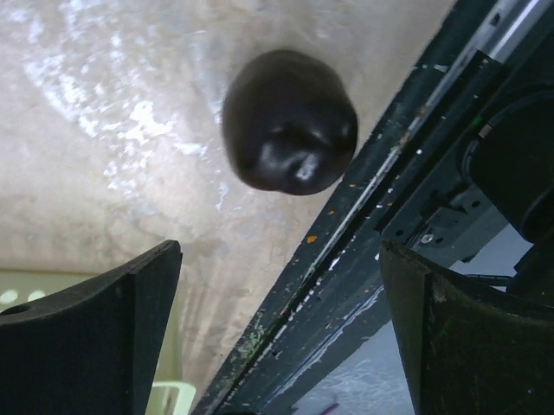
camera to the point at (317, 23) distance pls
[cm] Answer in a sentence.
The camera sees the point at (317, 23) at a depth of 15.3 cm.
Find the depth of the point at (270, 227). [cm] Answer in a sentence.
From the viewpoint of this photo, the point at (270, 227) is 24.2 cm away.
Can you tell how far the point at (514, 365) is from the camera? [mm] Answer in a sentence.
Seen from the camera, the point at (514, 365) lies at a depth of 64 mm.
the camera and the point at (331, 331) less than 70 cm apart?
Yep
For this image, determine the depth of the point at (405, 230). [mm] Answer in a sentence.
Along the camera's viewing axis, the point at (405, 230) is 257 mm out.
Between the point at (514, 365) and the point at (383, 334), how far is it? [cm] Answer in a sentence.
The point at (383, 334) and the point at (514, 365) sit about 34.8 cm from each other.
